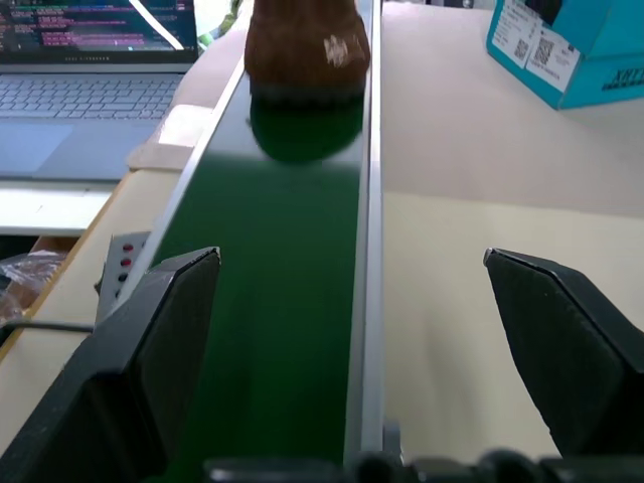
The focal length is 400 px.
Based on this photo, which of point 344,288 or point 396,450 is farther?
point 344,288

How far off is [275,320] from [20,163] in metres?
0.416

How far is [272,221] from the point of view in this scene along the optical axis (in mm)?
172

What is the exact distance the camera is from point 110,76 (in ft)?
1.764

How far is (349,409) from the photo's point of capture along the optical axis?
0.391 feet

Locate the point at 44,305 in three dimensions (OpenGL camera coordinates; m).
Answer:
(-0.152, -0.035, -0.216)

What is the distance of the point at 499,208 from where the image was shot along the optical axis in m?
0.271

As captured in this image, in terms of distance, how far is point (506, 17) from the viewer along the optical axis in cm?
38.9

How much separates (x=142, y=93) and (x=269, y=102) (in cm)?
35.1

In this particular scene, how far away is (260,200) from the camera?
18.1cm

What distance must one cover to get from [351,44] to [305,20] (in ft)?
0.096

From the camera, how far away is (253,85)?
239 millimetres

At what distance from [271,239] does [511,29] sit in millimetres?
368

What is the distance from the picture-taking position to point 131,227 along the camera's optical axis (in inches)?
9.96

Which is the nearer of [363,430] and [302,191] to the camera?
[363,430]

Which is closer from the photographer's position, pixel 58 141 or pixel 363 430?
pixel 363 430

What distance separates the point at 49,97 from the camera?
0.503 m

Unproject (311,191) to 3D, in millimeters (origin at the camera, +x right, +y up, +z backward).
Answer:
(-5, 23, -185)

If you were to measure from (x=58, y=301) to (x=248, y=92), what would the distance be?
0.163 metres

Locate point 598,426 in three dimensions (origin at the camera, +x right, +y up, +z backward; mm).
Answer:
(46, -31, -65)

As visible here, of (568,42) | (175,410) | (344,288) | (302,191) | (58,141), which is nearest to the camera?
(175,410)

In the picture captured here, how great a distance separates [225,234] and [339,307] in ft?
0.192

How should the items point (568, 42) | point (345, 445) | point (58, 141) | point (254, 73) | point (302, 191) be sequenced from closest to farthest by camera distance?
point (345, 445) → point (302, 191) → point (254, 73) → point (568, 42) → point (58, 141)
